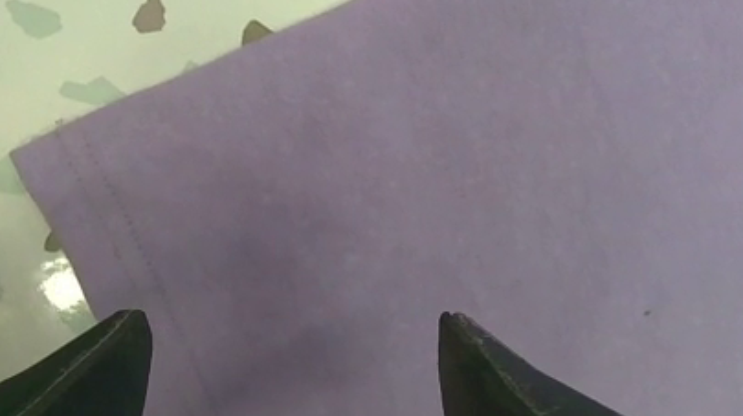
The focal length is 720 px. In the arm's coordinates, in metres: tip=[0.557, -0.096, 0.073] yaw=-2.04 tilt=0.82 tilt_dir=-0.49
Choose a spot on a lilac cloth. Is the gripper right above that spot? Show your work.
Lilac cloth: pixel (606, 136)
Spot straight below the gripper: (296, 288)
Error right in the picture ≈ 0.090 m
Error up in the picture ≈ 0.043 m
Picture right, in the arm's axes = (cos(yaw), sin(yaw)) = (cos(-2.04), sin(-2.04)) = (-0.452, -0.892)
Picture up, in the arm's axes = (-sin(yaw), cos(yaw)) = (0.892, -0.452)
Move = error right · picture right + error up · picture up = 0.090 · (-0.452, -0.892) + 0.043 · (0.892, -0.452) = (-0.002, -0.100) m
New position = tip + move = (0.557, -0.096) + (-0.002, -0.100) = (0.555, -0.196) m
Distance to move = √((-0.002)² + (-0.100)²) = 0.100 m
Lined up (within 0.02 m)? 0.100 ≥ 0.02, so no
